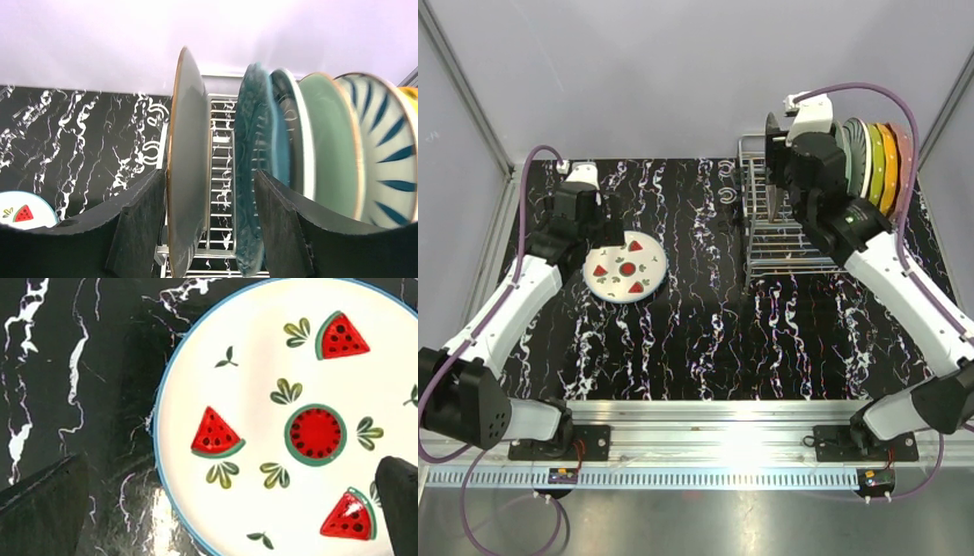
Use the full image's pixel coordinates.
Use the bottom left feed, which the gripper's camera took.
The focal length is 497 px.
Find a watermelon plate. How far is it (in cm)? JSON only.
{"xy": [312, 430], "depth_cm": 33.4}
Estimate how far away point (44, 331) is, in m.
0.357
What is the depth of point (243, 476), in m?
0.332
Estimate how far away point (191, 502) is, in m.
0.325
